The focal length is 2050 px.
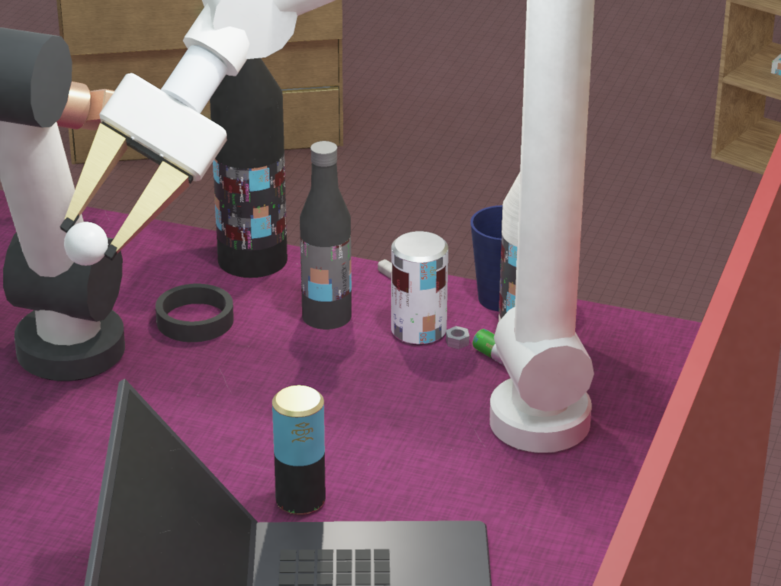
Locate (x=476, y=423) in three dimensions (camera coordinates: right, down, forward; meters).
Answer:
(0.096, 0.146, 2.290)

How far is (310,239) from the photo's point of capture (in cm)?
238.9

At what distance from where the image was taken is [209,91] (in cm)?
205.9

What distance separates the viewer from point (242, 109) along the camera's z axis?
95.38 inches

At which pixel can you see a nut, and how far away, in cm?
(457, 337), 241.1 cm

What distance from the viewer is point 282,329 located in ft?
8.038

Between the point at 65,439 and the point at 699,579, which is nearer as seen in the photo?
the point at 699,579

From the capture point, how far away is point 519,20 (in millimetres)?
4729

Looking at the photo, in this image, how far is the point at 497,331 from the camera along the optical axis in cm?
225.6

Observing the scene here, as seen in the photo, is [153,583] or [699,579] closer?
[153,583]

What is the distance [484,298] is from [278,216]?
275 millimetres

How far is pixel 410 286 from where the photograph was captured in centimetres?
237.5

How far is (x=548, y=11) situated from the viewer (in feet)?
6.511

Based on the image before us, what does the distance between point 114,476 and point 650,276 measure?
2.035 m

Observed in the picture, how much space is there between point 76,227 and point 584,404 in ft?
1.996

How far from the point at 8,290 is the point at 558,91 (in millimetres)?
698

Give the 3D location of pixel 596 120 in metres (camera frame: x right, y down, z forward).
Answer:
(0.435, -0.364, 4.313)

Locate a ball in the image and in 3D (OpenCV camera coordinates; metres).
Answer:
(85, 243), at (-0.299, -0.048, 2.006)
